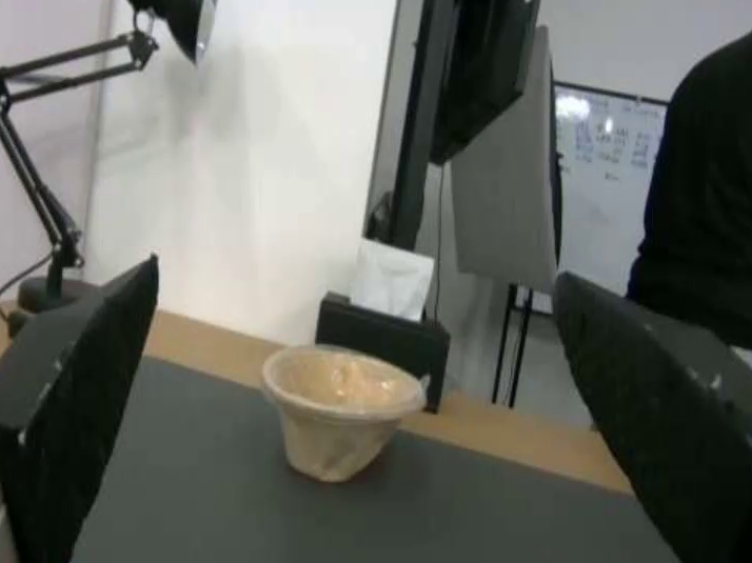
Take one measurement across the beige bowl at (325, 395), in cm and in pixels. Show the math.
Actual size ≈ 13.1 cm
Edges: (279, 351), (381, 449)
Size in the image = √((381 − 279)² + (449 − 351)²) = 141 px
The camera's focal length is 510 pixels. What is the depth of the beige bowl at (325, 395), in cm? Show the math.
Distance = focal length × actual size / size in the image = 510 × 13.1 / 141 = 47.4 cm
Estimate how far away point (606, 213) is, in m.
2.681
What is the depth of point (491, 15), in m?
0.887
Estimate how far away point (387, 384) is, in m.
0.577
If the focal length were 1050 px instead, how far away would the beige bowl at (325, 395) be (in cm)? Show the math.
Distance = focal length × actual size / size in the image = 1050 × 13.1 / 141 = 97.6 cm
